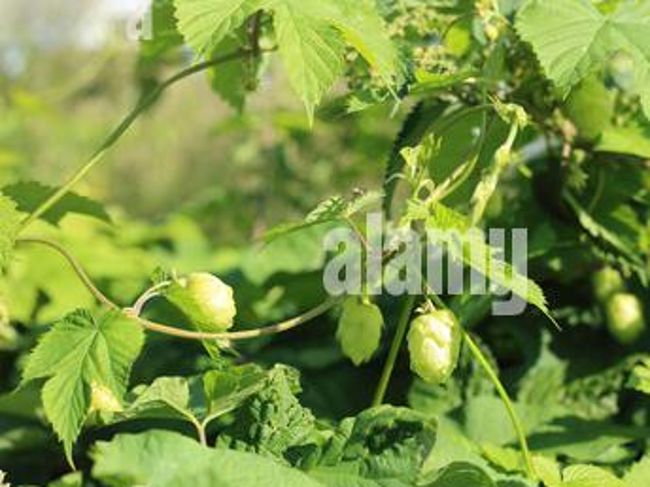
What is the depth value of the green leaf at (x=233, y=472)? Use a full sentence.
In this image, the depth of the green leaf at (x=233, y=472) is roughly 24.5 inches.
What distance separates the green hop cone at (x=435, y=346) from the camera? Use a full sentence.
Judging by eye, the green hop cone at (x=435, y=346) is 27.3 inches from the camera.
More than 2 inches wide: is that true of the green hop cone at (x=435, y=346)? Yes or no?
no
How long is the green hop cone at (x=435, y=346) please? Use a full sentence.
Judging from the image, the green hop cone at (x=435, y=346) is about 1.1 inches long.
